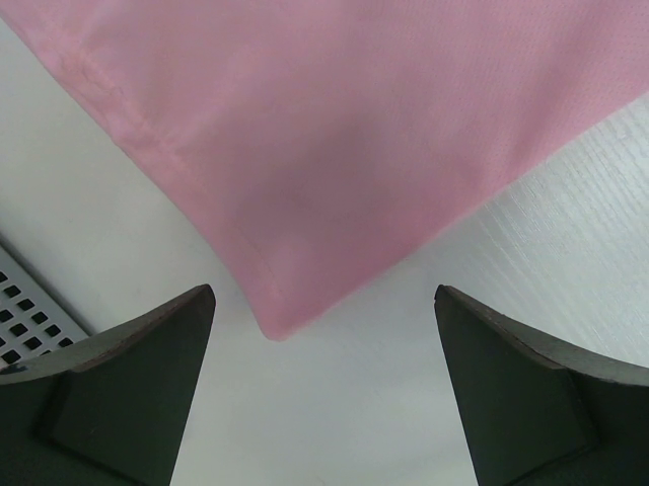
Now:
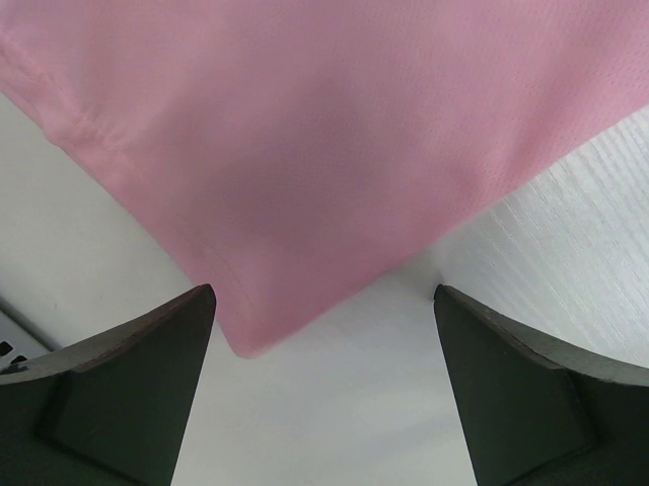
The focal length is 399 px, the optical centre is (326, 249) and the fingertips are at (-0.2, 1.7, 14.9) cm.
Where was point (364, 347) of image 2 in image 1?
[374, 344]
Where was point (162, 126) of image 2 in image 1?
[209, 131]
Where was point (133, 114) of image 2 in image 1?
[185, 122]
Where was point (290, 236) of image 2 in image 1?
[316, 231]
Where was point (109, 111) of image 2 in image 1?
[165, 118]
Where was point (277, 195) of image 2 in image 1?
[305, 194]
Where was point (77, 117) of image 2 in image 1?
[139, 124]
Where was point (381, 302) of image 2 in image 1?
[390, 301]
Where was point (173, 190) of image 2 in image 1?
[216, 188]
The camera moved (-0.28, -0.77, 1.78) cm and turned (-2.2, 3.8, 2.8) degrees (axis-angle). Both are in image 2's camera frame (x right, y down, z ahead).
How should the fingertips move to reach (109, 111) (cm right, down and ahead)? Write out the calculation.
Same point in image 1: (165, 118)
Lens distortion: small, but there's too little parallax to triangulate reliably
Depth ≈ 14.1 cm
Right of the camera = (x - centre x) * depth / focal length = (109 - 326) * 14.1 / 399 = -7.7 cm
Down from the camera = (y - centre y) * depth / focal length = (111 - 249) * 14.1 / 399 = -4.9 cm
Offset = (right, down, depth) - fingertips = (-7.7, -4.9, 14.1) - (-0.2, 1.7, 14.9) = (-7.5, -6.6, -0.8) cm
Between the fingers? no
